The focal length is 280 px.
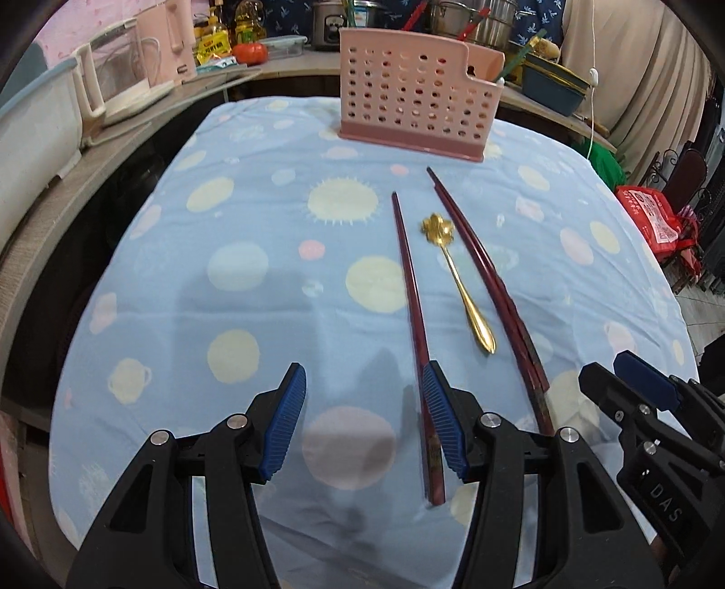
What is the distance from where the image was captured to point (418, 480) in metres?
0.12

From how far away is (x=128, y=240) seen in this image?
20.9cm

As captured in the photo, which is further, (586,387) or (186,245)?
(186,245)

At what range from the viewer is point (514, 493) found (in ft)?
0.15

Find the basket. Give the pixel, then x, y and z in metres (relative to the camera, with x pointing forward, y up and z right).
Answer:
(417, 99), at (0.251, 0.215, 0.060)

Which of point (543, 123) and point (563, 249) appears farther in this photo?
point (543, 123)

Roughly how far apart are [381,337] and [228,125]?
411mm

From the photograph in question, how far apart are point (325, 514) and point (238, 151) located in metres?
0.37

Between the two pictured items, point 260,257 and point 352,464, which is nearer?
point 352,464

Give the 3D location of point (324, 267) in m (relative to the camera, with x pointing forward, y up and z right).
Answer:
(0.195, 0.019, -0.027)

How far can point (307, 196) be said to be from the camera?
239 mm

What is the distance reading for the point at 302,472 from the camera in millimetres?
121

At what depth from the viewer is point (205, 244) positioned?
0.20 metres

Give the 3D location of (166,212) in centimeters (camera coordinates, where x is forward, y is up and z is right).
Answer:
(22.9, 8.5, -20.5)

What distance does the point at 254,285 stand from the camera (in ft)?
0.60

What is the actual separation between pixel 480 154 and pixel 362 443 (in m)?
0.34

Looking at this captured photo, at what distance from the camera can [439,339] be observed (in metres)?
0.17

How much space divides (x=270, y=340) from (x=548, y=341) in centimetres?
19.1
